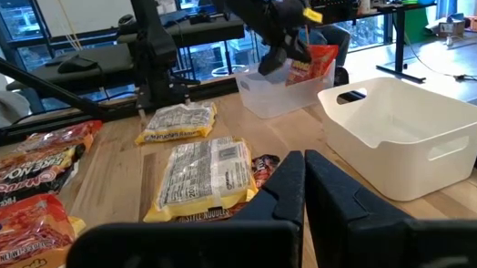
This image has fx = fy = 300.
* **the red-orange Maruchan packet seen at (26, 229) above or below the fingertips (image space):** below
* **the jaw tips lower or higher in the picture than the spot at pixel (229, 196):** higher
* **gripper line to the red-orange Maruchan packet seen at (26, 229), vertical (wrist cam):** 14.0 cm down
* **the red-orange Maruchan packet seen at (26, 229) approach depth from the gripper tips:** 11.6 cm
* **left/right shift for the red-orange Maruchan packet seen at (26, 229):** 24.1 cm left
